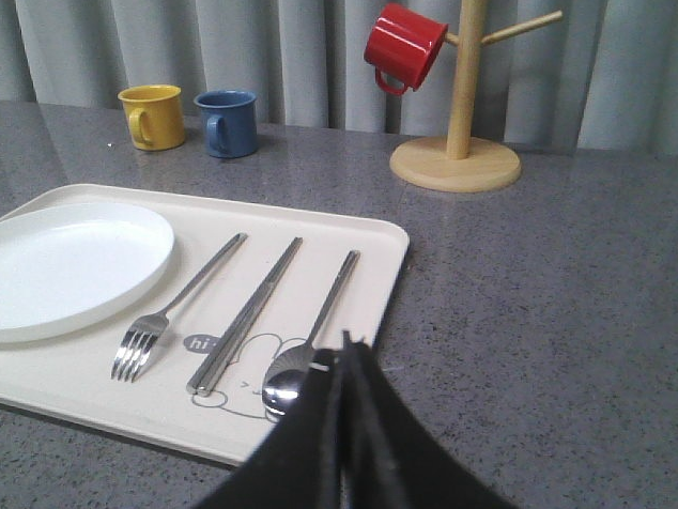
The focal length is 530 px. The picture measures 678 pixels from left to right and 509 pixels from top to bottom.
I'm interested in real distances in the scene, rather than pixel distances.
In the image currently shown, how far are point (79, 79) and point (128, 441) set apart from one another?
719mm

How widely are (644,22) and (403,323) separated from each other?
18.04 inches

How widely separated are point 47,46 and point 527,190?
0.744 metres

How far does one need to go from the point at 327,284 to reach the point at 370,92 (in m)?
0.382

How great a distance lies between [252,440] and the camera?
0.293 metres

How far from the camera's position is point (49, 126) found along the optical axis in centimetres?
74.8

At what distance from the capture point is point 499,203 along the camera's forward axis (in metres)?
0.532

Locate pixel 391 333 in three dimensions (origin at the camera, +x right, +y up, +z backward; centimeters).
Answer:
(3.7, -5.5, -36.7)

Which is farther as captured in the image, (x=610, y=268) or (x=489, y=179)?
(x=489, y=179)

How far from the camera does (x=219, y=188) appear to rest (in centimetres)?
56.6

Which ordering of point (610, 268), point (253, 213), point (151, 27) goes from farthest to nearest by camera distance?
point (151, 27) > point (253, 213) > point (610, 268)

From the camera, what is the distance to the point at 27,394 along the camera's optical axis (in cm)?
32.3

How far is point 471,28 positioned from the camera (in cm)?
52.3

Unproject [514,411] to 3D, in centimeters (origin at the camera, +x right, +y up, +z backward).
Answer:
(10.1, -9.0, -30.9)

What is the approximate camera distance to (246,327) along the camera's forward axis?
1.214ft

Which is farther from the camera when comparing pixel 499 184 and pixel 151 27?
pixel 151 27

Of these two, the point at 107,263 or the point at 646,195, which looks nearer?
the point at 107,263

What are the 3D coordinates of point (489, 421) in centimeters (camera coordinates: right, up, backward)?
(8.5, -9.4, -30.3)

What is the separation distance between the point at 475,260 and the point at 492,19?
33.8cm

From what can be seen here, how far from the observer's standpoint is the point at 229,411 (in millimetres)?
310

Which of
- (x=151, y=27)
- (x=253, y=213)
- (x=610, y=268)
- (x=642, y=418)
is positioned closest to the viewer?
(x=642, y=418)

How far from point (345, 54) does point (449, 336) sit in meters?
0.460

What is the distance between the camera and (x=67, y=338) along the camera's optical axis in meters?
0.365
